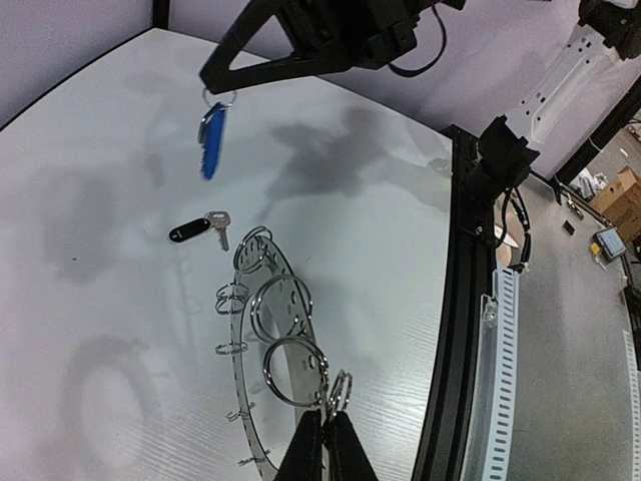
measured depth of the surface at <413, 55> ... 58 centimeters
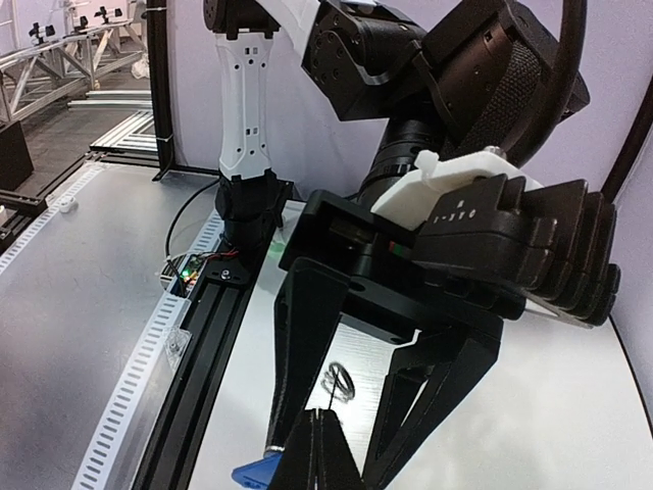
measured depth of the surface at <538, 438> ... 36 centimeters
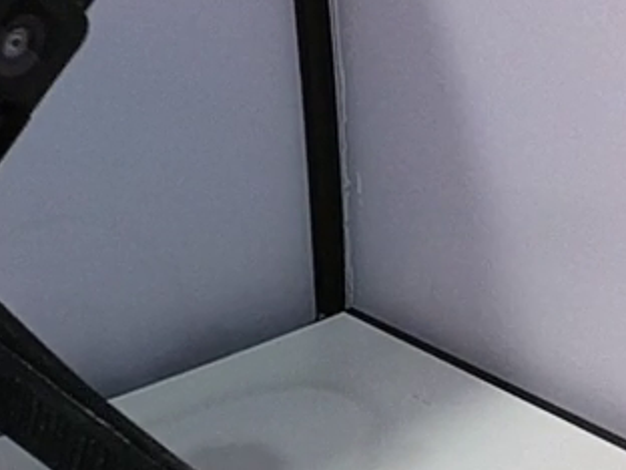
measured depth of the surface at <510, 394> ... 68 centimeters
